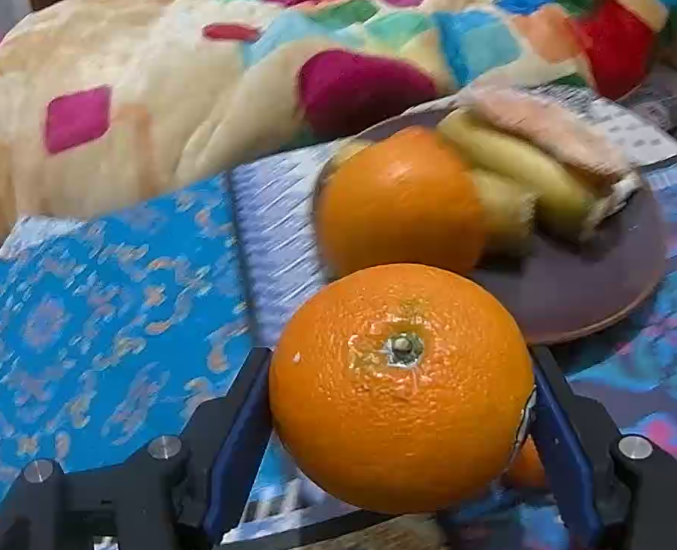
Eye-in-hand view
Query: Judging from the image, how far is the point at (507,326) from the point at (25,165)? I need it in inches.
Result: Roughly 22.3 inches in a straight line.
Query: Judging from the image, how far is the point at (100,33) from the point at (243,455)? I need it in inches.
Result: Roughly 27.6 inches in a straight line.
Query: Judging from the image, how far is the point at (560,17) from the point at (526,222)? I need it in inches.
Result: Roughly 21.1 inches in a straight line.
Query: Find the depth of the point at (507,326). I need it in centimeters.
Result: Roughly 9.9 centimeters.
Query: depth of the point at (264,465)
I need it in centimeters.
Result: Somewhere near 17.1 centimeters.
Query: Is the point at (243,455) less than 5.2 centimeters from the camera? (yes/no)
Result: no
